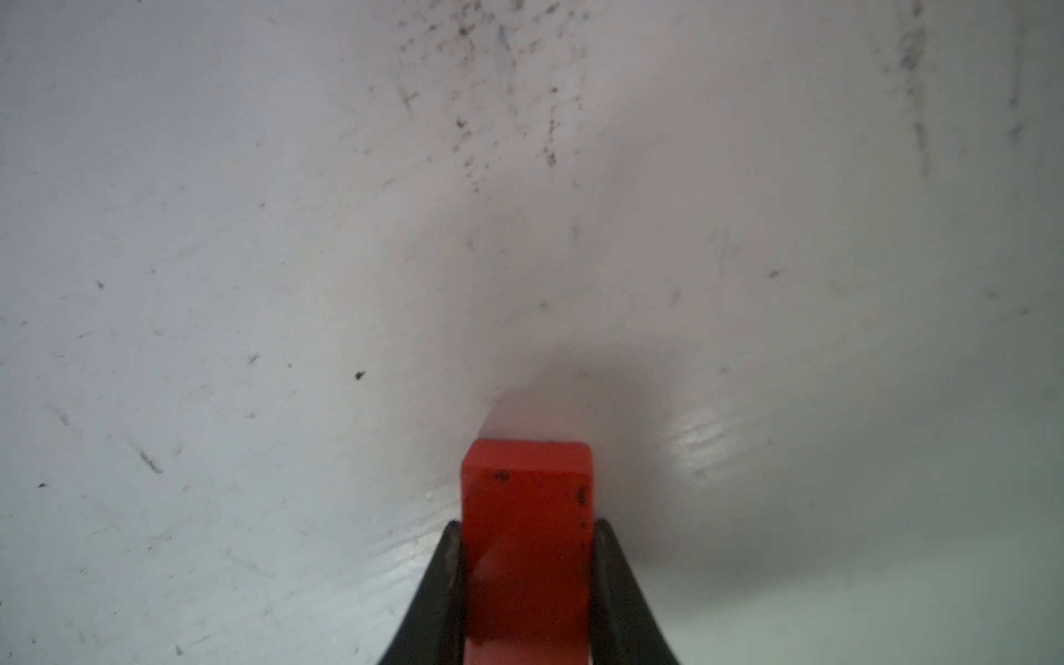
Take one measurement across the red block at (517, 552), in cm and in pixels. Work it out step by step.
Actual size: about 2.8 cm
Endpoints: (465, 552), (590, 552)
Size in pixels = 590 - 465 = 125 px
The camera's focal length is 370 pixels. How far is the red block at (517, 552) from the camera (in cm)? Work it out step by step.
Distance = focal length * actual size / size in pixels = 370 * 2.8 / 125 = 8.3 cm
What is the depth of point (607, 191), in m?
0.09
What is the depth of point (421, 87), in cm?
8.9
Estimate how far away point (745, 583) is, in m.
0.10
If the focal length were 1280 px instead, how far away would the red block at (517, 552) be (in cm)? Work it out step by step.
Distance = focal length * actual size / size in pixels = 1280 * 2.8 / 125 = 28.7 cm
